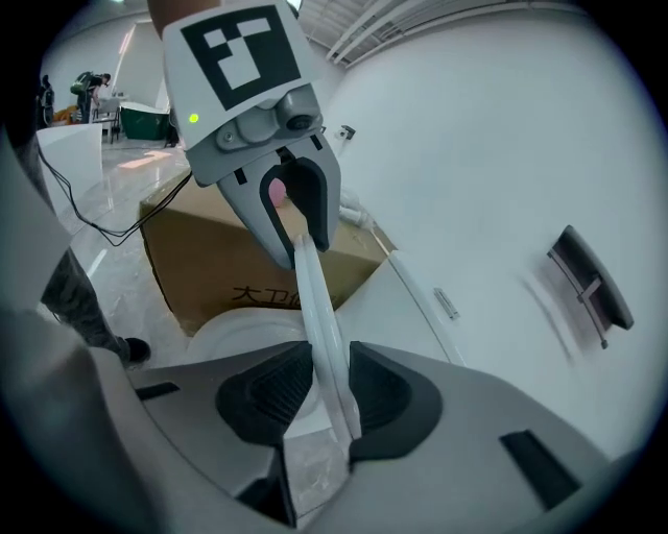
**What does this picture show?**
A fisheye view from a gripper shows its jaws and a second gripper holding a long white object, with a cardboard box behind them in a bright white room.

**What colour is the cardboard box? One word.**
Brown

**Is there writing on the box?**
Yes, dark characters.

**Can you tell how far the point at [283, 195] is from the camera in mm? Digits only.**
427

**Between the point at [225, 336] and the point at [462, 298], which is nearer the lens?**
point at [225, 336]

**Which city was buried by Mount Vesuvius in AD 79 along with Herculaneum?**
Pompeii was buried by the eruption of Mount Vesuvius in AD 79.

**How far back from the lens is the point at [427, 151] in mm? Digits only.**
598

